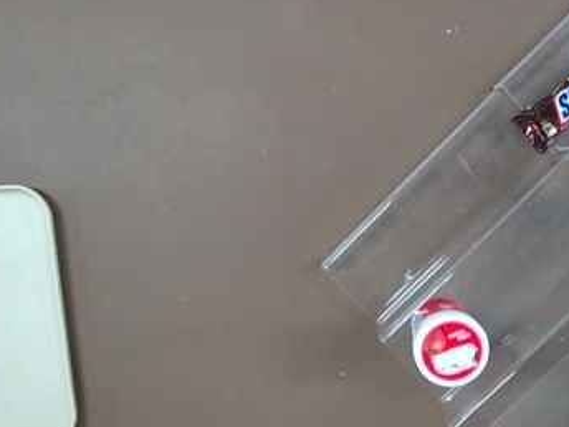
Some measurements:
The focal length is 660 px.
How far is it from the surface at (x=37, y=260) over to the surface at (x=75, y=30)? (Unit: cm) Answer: Around 21.4 centimeters, point to point.
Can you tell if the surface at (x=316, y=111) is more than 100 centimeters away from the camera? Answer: nope
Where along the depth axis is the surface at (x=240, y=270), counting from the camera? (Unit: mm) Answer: Around 637 millimeters.
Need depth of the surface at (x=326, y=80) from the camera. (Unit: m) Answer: It's roughly 0.614 meters from the lens.
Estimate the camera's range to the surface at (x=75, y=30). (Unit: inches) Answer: Around 25.5 inches.
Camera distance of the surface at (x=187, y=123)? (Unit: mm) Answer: Close to 636 millimeters.
